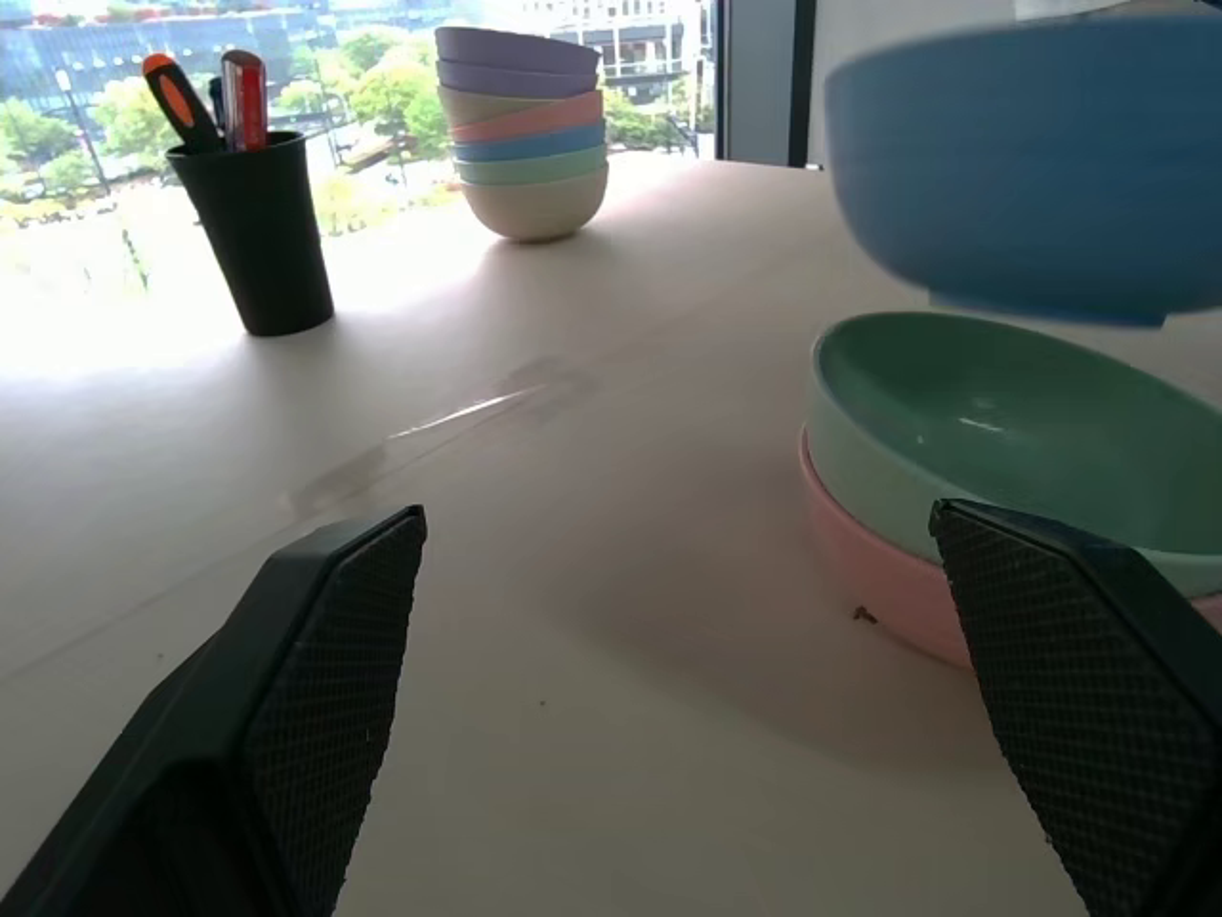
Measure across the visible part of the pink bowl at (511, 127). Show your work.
True span ≈ 11.9 cm
Edges: (456, 141), (603, 105)
Span in the image = √((603 - 456)² + (141 - 105)²) = 151 px
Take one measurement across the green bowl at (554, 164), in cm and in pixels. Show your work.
True span ≈ 11.9 cm
Edges: (460, 175), (606, 159)
Span in the image = √((606 - 460)² + (175 - 159)²) = 147 px
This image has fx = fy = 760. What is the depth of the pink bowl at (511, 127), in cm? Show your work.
Distance from the camera = focal length × true span / span in the image = 760 × 11.9 / 151 = 59.9 cm
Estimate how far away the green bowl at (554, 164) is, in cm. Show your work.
Distance from the camera = focal length × true span / span in the image = 760 × 11.9 / 147 = 61.5 cm
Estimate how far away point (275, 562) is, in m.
0.08
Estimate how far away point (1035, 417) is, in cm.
27.0
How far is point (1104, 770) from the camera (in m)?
0.07
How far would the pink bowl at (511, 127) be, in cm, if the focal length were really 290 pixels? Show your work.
Distance from the camera = focal length × true span / span in the image = 290 × 11.9 / 151 = 22.9 cm
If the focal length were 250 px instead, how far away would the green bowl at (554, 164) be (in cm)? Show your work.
Distance from the camera = focal length × true span / span in the image = 250 × 11.9 / 147 = 20.2 cm
